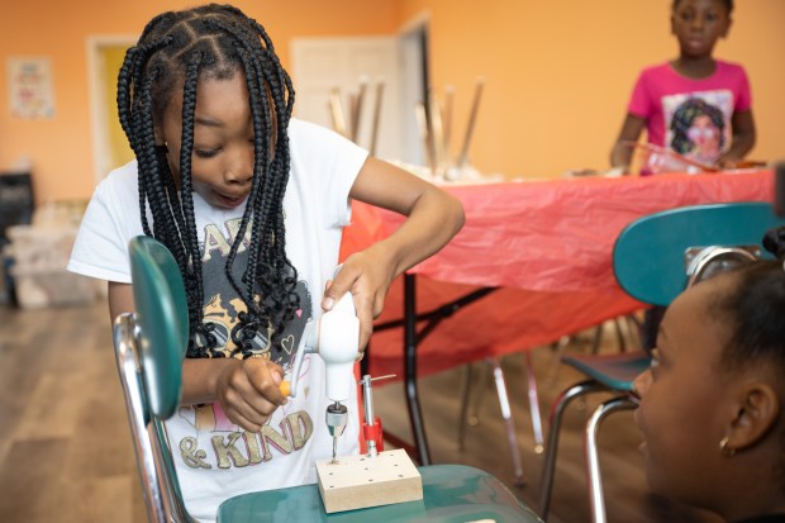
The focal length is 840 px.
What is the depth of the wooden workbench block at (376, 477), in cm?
71.4
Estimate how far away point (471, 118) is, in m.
2.490
